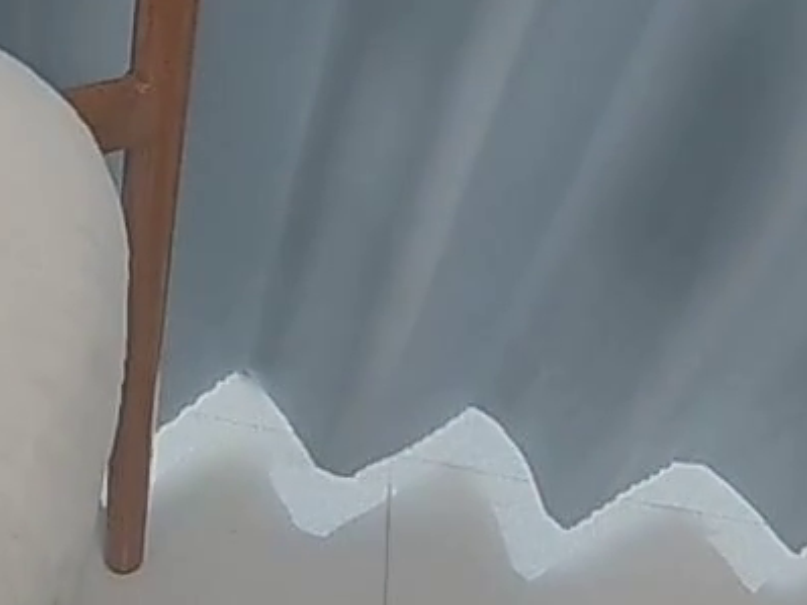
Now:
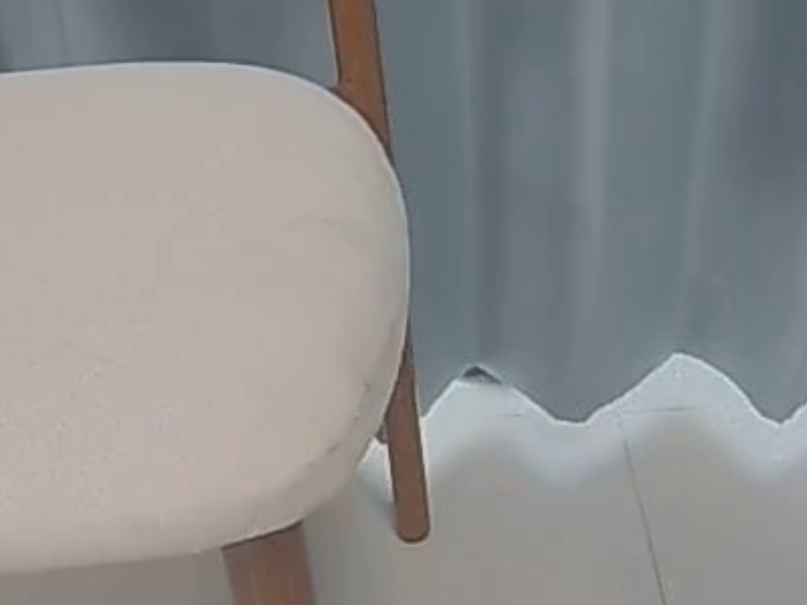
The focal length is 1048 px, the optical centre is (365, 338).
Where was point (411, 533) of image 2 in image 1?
[121, 563]
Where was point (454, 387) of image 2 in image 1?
[210, 394]
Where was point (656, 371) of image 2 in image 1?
[445, 426]
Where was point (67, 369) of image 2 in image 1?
out of view
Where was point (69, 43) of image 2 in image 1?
out of view
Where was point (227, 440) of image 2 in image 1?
out of view
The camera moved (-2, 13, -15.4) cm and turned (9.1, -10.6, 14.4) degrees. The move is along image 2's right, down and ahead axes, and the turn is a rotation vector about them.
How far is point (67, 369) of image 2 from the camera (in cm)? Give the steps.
In image 1: out of view, so can't triangulate
Depth ≈ 31.8 cm
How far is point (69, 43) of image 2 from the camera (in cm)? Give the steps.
In image 1: out of view, so can't triangulate
Depth ≈ 72.0 cm
